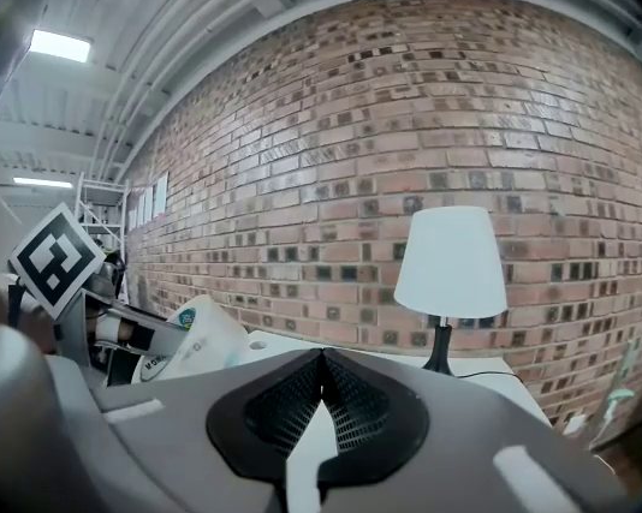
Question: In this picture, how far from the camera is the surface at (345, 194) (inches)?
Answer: 19

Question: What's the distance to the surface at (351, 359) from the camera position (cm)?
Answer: 9

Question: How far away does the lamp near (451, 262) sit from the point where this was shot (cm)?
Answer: 24

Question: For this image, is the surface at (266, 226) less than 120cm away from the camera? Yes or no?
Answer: yes

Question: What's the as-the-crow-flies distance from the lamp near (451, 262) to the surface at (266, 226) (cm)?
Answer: 55

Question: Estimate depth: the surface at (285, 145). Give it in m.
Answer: 0.57

